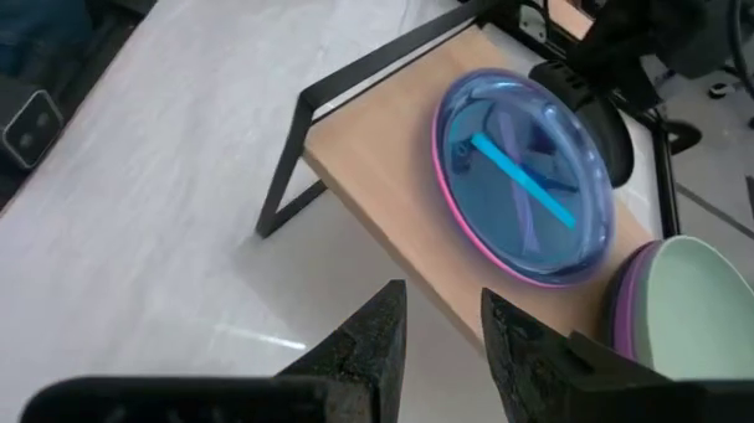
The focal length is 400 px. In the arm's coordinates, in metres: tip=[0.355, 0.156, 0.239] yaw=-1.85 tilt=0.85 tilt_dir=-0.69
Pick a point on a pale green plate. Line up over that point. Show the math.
Pale green plate: pixel (708, 336)
Where the gripper would land: (285, 356)
Offset right in the picture ≈ 0.271 m
Offset up in the picture ≈ 0.013 m
Picture right, in the arm's axes = (cos(yaw), sin(yaw)) = (cos(-1.85), sin(-1.85)) = (-0.276, -0.961)
Picture up, in the arm's axes = (-sin(yaw), cos(yaw)) = (0.961, -0.276)
Move = offset right · picture right + offset up · picture up = 0.271 · (-0.276, -0.961) + 0.013 · (0.961, -0.276) = (-0.062, -0.264) m
Target = tip + move = (0.355, 0.156) + (-0.062, -0.264) = (0.293, -0.108) m
Length of the move = √((-0.062)² + (-0.264)²) = 0.271 m
Lined up already (within 0.02 m)? 0.271 ≥ 0.02, so no
